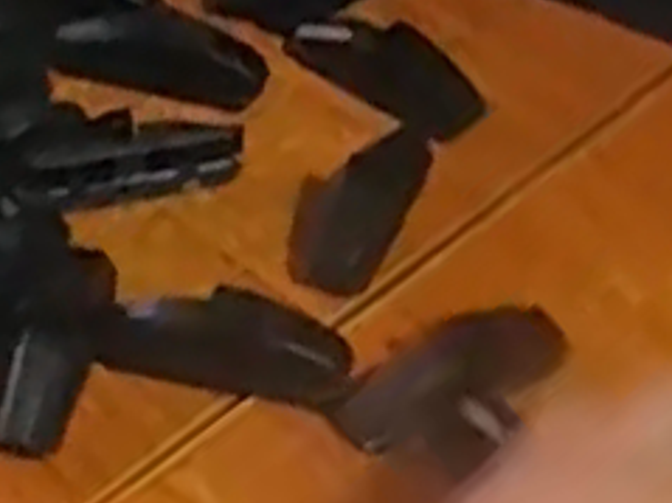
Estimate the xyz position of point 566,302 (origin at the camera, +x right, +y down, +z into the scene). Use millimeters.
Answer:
(72, 16, 527)

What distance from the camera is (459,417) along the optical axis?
1.540 ft

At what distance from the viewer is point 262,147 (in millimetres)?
564

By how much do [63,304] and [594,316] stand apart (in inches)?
6.45

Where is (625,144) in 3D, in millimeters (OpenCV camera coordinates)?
(101, -37, 585)

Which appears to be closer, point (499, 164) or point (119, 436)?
point (119, 436)

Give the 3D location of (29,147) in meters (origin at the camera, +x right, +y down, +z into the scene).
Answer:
(-0.096, -0.033, 0.531)

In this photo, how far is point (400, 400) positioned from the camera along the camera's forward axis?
47.6 centimetres

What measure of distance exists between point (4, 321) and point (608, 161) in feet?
0.723

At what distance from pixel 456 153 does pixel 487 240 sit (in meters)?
0.041

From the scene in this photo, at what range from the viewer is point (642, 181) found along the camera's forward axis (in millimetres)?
573

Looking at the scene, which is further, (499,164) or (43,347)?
(499,164)

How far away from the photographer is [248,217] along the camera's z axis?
543mm

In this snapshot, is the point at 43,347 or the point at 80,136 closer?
the point at 43,347

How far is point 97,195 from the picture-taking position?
1.754 feet

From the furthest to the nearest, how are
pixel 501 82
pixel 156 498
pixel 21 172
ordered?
pixel 501 82
pixel 21 172
pixel 156 498

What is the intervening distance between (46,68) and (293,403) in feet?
0.520

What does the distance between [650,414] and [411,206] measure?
181 millimetres

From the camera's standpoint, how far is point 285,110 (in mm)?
575

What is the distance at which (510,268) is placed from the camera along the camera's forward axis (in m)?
0.534

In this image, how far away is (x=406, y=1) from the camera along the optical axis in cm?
63.6

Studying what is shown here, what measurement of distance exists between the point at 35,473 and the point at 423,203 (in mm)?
162

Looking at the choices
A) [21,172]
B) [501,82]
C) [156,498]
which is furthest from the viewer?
[501,82]
